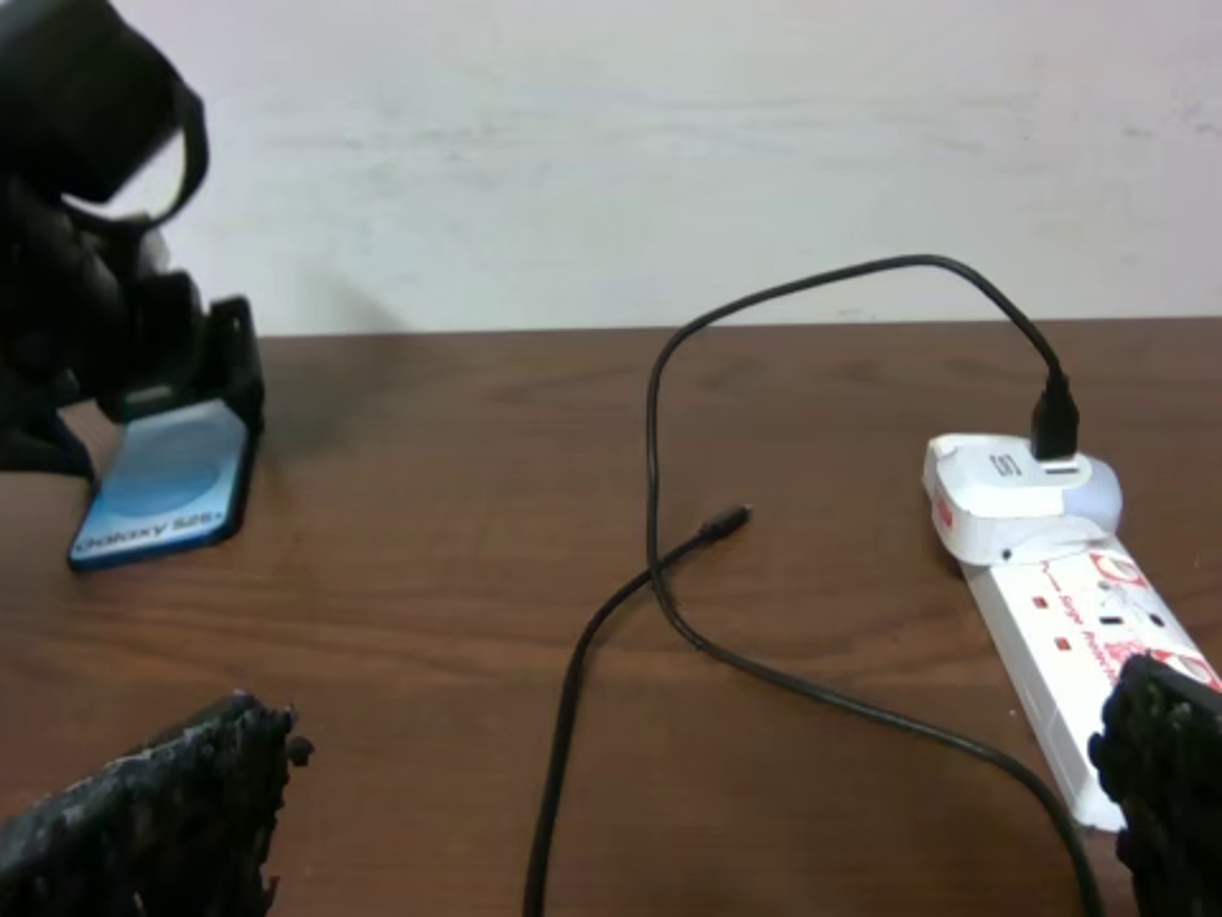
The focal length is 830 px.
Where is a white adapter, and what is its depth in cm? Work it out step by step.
Pixel: (1024, 513)
Edges: (999, 647), (1143, 578)
Size in pixels = √((1143 − 999)² + (647 − 578)²) = 160 px
Real size ≈ 6.4 cm
Distance = focal length × real size / size in pixels = 830 × 6.4 / 160 = 33.2 cm
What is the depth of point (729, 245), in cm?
57.9
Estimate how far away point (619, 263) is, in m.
0.59
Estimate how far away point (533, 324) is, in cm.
61.4
